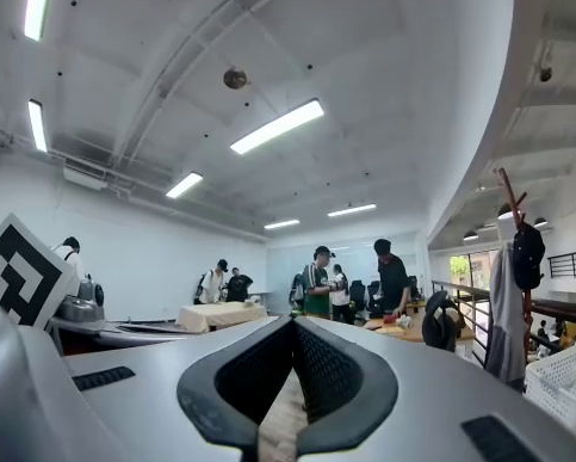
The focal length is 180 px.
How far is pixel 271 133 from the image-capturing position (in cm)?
179.1

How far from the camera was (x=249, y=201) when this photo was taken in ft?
17.664

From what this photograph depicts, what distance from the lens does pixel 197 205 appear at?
13.785 ft

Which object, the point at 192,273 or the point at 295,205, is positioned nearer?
the point at 192,273

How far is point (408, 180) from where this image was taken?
13.607 feet

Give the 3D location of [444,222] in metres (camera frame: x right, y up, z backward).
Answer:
(3.037, 0.150, -2.802)

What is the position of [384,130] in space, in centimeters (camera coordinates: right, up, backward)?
(169.7, 177.4, -266.8)

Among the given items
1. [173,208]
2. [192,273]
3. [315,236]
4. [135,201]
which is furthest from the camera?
[315,236]

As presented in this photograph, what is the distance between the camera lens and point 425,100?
1640 mm

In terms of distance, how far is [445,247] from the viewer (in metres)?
4.912

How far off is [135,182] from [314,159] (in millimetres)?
3616

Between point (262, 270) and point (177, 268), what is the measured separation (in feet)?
10.048

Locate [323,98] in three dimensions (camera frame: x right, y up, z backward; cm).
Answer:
(49.4, 188.0, -216.1)

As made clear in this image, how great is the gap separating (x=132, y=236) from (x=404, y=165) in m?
6.323

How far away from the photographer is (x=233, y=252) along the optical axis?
5.492 meters

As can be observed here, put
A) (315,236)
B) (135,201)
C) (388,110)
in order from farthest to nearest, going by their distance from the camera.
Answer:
(315,236) → (135,201) → (388,110)

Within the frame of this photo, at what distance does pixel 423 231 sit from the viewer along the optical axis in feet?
13.485

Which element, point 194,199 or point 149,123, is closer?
point 149,123

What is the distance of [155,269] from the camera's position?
3.571 metres

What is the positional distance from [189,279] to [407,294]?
182.46 inches

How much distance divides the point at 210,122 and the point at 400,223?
501.6 centimetres

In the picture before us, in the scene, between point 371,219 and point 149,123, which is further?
point 371,219

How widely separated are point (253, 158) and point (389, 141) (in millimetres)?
2715
